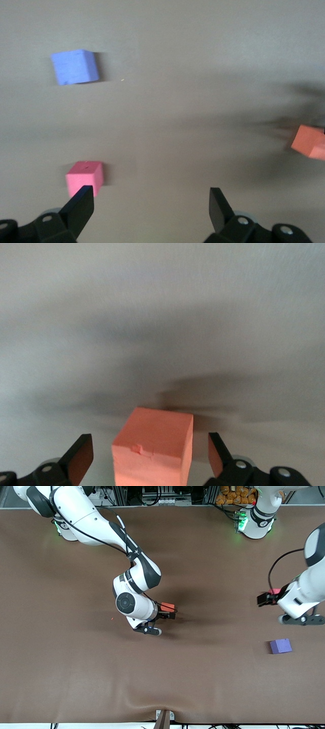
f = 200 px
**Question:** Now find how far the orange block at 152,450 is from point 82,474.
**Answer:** 0.049 m

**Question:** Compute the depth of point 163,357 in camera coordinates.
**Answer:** 0.184 m

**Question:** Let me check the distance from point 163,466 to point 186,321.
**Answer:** 0.115 m

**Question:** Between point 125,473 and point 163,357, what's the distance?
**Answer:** 0.102 m

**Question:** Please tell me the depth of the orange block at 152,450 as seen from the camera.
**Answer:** 0.141 m

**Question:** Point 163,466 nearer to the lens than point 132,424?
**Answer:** yes

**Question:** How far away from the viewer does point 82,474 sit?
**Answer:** 0.130 m

